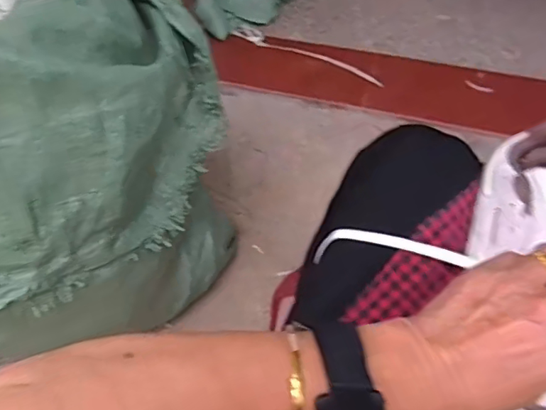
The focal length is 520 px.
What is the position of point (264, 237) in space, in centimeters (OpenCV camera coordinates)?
(-2.2, 5.6, 92.2)

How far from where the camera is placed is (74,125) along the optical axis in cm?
48.4

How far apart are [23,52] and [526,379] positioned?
44.3 cm

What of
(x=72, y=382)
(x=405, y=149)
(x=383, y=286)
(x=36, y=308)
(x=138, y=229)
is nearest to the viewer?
(x=72, y=382)

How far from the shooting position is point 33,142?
47.4 centimetres

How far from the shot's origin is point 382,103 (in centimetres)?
109.3

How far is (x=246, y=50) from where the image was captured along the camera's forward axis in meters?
1.18

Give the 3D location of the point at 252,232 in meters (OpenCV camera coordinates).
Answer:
(-0.043, 0.046, 0.933)

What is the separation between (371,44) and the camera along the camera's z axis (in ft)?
3.97

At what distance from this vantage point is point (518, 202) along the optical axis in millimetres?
409

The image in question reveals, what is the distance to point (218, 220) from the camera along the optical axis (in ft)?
2.73

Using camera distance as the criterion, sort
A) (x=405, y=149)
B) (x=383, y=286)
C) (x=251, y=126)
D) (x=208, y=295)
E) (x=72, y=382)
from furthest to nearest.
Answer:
(x=251, y=126), (x=208, y=295), (x=405, y=149), (x=383, y=286), (x=72, y=382)

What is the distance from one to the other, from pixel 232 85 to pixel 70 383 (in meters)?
0.93

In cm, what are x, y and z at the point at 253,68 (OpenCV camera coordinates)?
(-5.1, -30.3, 114.8)

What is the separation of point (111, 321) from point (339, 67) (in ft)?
2.35

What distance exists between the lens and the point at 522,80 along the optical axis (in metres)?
1.12

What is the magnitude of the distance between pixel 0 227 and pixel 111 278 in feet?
0.57

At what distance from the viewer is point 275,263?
88.8 centimetres

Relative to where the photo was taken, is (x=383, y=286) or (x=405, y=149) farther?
(x=405, y=149)

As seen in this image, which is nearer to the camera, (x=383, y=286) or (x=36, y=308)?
(x=383, y=286)

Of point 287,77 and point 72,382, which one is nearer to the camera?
point 72,382

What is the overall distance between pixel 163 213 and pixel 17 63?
0.29 m

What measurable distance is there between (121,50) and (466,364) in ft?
1.39
